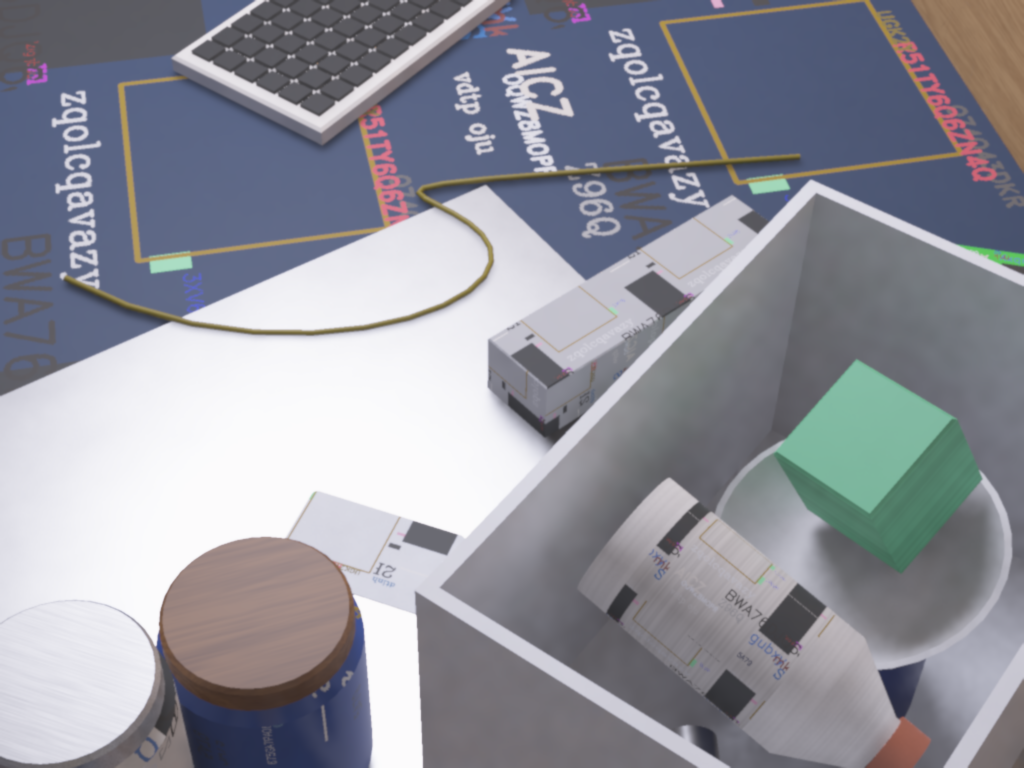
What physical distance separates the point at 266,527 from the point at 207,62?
38.7cm

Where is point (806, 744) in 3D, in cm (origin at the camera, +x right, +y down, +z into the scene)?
(11.2, 13.7, 64.9)

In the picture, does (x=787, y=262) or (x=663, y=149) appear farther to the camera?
(x=663, y=149)

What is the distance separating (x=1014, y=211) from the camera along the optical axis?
3.472 ft

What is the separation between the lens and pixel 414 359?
3.151 feet

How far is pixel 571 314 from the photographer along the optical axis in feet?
3.053

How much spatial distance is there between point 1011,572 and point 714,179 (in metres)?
0.333

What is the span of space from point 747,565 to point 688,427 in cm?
15.2

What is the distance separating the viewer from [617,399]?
71.0 centimetres

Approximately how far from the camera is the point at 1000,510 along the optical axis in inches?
28.62

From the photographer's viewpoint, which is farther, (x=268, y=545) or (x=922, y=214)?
(x=922, y=214)

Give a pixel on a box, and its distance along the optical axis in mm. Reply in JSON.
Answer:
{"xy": [611, 319], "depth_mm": 928}

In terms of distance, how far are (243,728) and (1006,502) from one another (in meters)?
0.395

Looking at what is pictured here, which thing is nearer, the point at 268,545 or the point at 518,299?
the point at 268,545

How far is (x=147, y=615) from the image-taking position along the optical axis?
0.838m

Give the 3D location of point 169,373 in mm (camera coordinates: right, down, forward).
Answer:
(-190, -6, 950)

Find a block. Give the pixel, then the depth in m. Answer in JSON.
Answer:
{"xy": [880, 465], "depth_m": 0.695}

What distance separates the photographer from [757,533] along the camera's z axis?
0.760 m

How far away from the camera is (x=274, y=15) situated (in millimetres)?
1162
